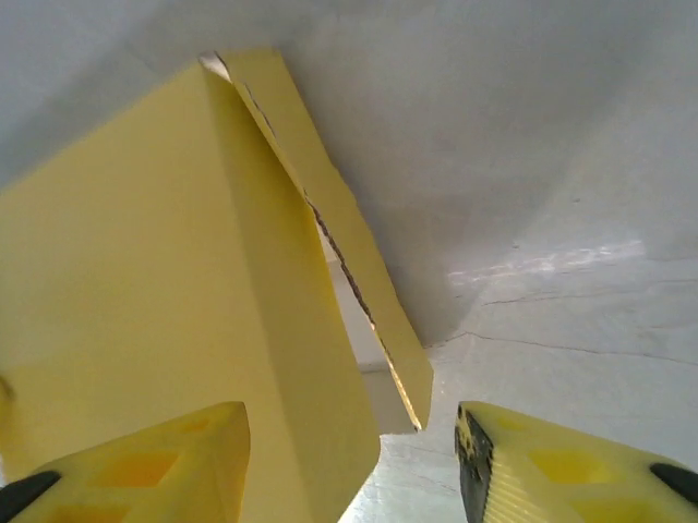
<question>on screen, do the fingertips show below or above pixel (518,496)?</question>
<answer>The fingertips appear above pixel (518,496) in the image.</answer>
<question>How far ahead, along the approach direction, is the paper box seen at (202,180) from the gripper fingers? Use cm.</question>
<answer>Something like 4.5 centimetres.</answer>
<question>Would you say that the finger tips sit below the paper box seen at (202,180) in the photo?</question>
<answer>Yes.</answer>
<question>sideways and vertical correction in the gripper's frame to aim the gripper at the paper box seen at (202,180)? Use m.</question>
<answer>Shift 0.040 metres to the left and 0.042 metres up.</answer>
